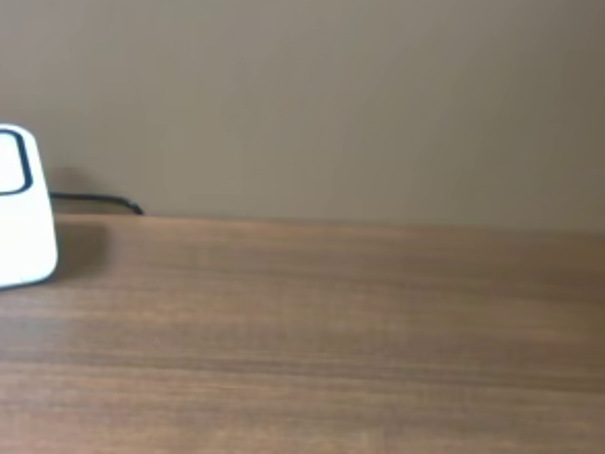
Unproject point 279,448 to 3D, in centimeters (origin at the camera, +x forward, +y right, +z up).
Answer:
(35.7, -1.2, -12.0)

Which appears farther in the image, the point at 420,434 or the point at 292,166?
the point at 292,166

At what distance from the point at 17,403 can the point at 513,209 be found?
1.500 ft

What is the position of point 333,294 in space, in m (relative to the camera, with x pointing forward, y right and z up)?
(0.511, 0.025, -0.052)

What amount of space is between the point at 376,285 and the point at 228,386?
16.8cm

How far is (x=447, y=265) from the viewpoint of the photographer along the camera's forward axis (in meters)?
0.563

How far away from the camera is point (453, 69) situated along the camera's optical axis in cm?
58.2

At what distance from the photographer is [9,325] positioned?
0.457 meters

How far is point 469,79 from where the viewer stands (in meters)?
0.585

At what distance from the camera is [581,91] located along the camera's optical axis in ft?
1.932

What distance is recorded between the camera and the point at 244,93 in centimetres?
59.2

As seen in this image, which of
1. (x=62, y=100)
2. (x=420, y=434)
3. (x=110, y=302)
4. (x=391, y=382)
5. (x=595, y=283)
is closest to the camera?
(x=420, y=434)

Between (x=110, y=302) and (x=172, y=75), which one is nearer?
(x=110, y=302)

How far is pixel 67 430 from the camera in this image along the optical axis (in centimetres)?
36.5

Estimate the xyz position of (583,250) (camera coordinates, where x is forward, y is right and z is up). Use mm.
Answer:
(601, 260, -22)

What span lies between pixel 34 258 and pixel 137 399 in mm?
166

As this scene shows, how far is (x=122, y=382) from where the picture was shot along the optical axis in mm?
404

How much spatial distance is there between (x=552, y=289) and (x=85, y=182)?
42.1 centimetres

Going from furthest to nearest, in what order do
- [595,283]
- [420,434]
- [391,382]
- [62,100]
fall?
[62,100], [595,283], [391,382], [420,434]

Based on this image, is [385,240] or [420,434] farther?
[385,240]

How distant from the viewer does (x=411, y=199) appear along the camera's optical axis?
0.631 m

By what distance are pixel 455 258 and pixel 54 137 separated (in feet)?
1.208

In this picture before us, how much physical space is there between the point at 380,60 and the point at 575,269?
0.812ft
